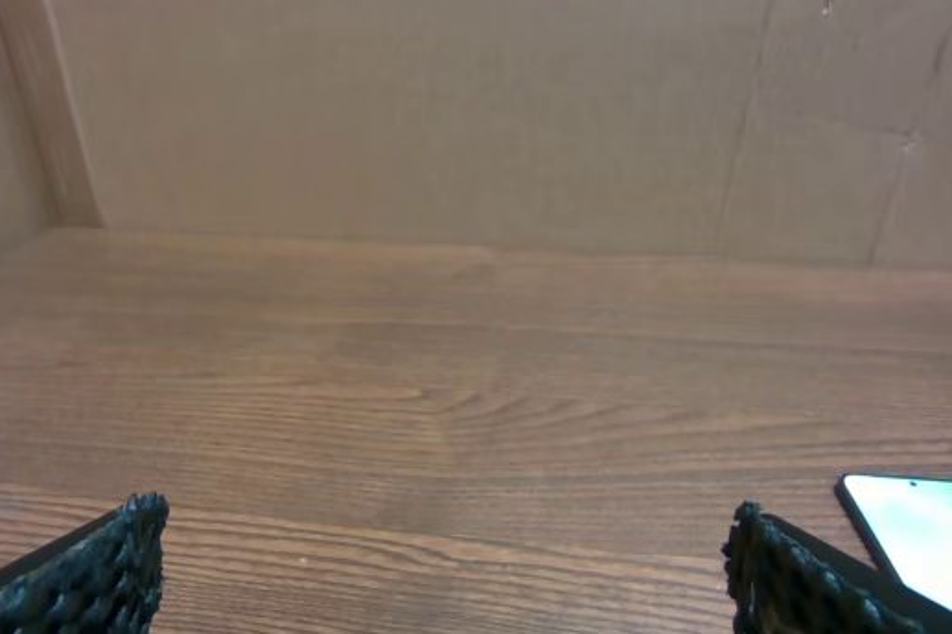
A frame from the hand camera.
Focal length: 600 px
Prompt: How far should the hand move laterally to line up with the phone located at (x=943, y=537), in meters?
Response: Right 0.240 meters.

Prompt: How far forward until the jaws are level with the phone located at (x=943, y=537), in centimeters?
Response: 14.4 centimeters.

